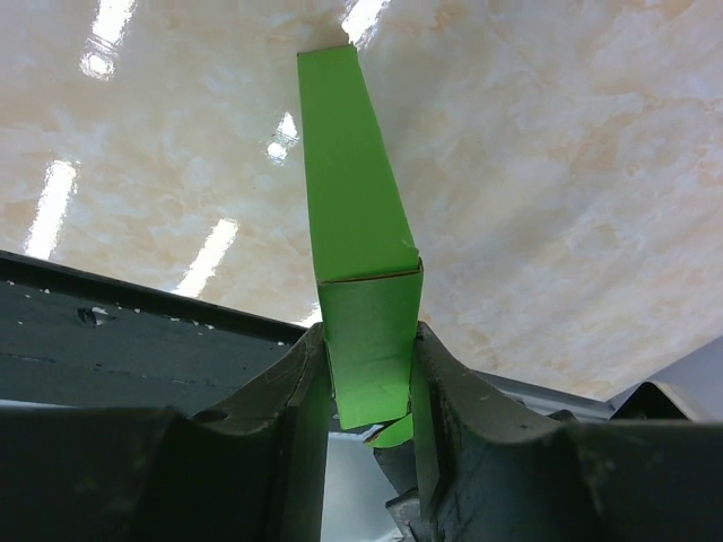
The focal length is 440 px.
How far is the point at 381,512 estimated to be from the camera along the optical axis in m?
0.72

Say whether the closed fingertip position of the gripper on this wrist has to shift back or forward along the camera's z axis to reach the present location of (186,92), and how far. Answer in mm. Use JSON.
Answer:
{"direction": "forward", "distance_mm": 35}

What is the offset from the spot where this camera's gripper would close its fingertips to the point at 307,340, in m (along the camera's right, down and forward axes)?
(-0.017, 0.000, -0.029)

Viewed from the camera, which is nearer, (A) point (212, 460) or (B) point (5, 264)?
(A) point (212, 460)

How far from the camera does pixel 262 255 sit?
10.30 inches

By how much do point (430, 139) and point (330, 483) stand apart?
1.606 ft

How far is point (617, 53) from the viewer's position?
21.3cm

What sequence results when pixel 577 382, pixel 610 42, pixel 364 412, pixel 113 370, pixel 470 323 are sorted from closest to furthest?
pixel 364 412 < pixel 610 42 < pixel 113 370 < pixel 470 323 < pixel 577 382

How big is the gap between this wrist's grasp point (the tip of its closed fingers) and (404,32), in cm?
12.7

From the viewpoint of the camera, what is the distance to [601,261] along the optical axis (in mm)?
341

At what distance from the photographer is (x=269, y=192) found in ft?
0.76

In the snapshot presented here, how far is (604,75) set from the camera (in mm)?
221

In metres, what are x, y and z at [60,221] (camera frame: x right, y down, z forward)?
(-0.152, -0.025, 0.216)

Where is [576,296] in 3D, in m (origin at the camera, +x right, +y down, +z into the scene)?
(0.177, 0.021, 0.371)

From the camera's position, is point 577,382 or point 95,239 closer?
point 95,239

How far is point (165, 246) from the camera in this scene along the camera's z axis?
242 mm

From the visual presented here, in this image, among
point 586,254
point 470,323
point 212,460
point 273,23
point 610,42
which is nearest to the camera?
point 212,460

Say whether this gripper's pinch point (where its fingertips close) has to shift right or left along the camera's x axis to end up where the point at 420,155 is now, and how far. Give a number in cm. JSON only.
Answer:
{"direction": "right", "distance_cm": 2.7}

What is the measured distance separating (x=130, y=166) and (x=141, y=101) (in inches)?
1.33

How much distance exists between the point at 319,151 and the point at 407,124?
97 mm

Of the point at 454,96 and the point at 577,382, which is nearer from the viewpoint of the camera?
the point at 454,96

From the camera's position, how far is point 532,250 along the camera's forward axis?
0.31 meters

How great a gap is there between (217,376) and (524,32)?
0.30m

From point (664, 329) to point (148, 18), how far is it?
51.4 centimetres

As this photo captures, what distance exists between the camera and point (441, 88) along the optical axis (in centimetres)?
20.8

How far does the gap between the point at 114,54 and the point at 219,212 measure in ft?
0.28

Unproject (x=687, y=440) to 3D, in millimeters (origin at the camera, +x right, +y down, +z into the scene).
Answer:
(24, 13, 32)
